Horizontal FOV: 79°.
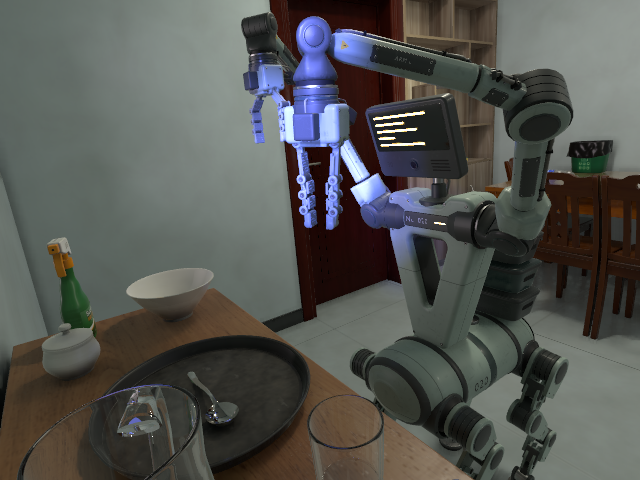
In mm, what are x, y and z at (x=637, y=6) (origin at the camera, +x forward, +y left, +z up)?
(2557, -2080, 1530)

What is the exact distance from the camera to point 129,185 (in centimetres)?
190.3

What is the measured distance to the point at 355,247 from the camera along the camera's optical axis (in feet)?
9.756

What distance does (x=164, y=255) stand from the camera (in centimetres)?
205.3

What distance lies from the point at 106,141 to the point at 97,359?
139.0cm

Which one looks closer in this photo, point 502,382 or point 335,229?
point 502,382

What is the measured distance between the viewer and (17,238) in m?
1.605

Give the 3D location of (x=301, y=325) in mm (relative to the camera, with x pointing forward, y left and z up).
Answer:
(2589, 123, -567)

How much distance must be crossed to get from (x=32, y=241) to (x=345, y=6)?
2.283 metres

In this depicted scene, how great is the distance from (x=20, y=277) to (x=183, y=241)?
79.7 cm

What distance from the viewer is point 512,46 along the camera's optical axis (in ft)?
10.662

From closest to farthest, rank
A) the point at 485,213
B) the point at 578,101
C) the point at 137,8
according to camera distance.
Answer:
the point at 485,213 < the point at 137,8 < the point at 578,101

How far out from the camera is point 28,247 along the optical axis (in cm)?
171.4

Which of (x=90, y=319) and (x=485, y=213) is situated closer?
(x=90, y=319)

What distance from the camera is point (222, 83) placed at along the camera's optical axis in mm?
2080

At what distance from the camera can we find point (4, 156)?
5.307ft

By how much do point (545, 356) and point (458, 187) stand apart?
243.1 centimetres

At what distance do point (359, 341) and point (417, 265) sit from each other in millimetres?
1350

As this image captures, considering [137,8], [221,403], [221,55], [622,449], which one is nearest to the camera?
[221,403]

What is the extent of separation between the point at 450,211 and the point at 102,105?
5.418ft

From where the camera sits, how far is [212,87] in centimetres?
205.4

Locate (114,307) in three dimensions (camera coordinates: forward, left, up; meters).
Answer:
(1.954, 1.029, -0.338)

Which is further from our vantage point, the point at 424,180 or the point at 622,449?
the point at 424,180
